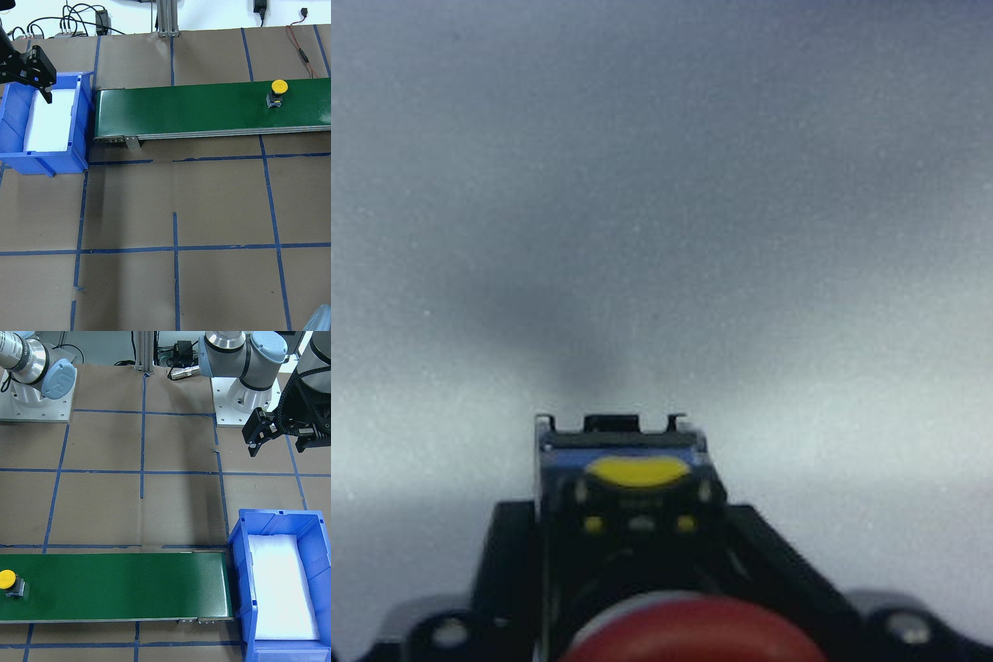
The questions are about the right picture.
> Determine how far the end effector tips are from the red button located at [683, 641]. In centimeters, please. Number only.
6.0
